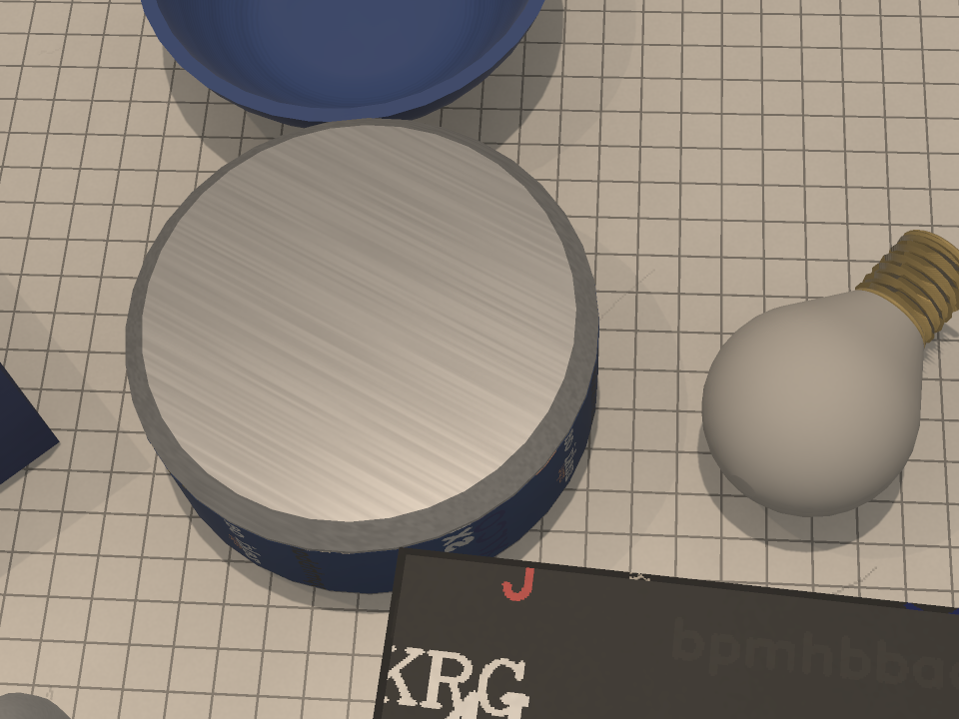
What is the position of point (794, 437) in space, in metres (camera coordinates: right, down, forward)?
(0.053, 0.013, 0.278)

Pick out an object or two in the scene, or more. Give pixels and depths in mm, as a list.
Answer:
- bulb (831, 385): 277 mm

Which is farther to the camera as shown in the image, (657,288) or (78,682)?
(657,288)

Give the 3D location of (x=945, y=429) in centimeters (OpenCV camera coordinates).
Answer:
(8.8, 1.3, 31.3)

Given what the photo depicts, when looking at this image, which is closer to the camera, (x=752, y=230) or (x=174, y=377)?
(x=174, y=377)

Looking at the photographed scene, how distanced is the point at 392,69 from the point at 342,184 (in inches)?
2.16

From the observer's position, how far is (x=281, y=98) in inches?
13.35

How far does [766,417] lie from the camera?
0.28 metres

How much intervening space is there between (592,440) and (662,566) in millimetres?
28

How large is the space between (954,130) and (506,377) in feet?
0.39

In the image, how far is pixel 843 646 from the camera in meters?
0.13

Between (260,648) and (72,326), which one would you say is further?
(72,326)

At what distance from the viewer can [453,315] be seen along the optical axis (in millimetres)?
290

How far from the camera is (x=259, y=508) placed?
10.95 inches

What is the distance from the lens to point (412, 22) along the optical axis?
0.35m

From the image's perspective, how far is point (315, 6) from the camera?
35.5 cm

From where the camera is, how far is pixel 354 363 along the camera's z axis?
0.942 feet

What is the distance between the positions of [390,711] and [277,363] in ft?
0.53
